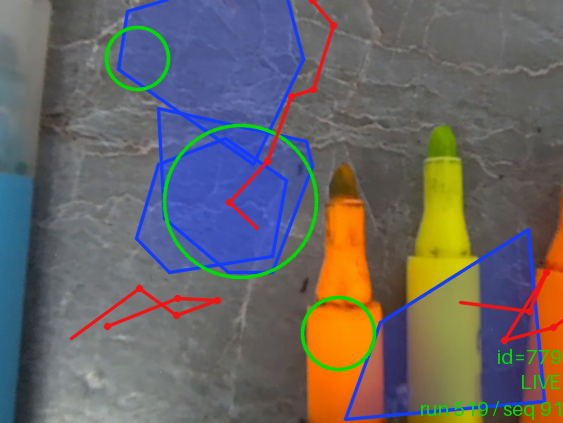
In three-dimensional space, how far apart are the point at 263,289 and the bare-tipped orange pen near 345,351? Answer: That's roughly 0.026 m.
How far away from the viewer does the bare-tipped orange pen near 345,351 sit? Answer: It's roughly 0.089 m from the lens.
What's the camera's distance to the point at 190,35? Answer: Close to 0.111 m.
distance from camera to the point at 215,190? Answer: The camera is 0.110 m from the point at 215,190.
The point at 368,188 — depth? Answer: About 0.108 m from the camera.
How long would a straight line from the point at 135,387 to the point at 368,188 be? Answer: That's roughly 0.063 m.
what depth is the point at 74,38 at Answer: It's roughly 0.112 m from the lens.
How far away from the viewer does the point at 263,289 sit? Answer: Estimated at 0.109 m.
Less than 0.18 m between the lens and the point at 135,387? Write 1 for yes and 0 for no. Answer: 1
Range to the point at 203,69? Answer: 0.111 m, roughly.
